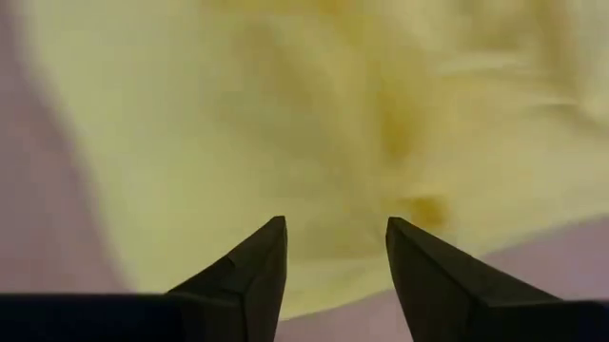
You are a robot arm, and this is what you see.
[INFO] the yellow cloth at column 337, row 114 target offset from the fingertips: Right by 1 cm; up by 3 cm; forward by 8 cm.
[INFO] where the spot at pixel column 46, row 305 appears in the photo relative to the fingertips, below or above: Below.
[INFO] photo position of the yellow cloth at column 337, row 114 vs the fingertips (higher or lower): Higher.
